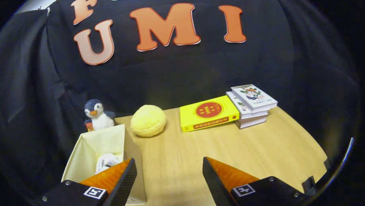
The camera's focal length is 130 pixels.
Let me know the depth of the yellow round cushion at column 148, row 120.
0.538 metres
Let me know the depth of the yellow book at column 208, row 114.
0.598 metres
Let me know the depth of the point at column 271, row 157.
0.369 metres
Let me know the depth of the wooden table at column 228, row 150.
0.454 metres
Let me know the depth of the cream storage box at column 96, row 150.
0.381 metres
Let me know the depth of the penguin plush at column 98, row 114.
0.559 metres
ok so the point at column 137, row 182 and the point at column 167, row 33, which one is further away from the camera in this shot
the point at column 167, row 33
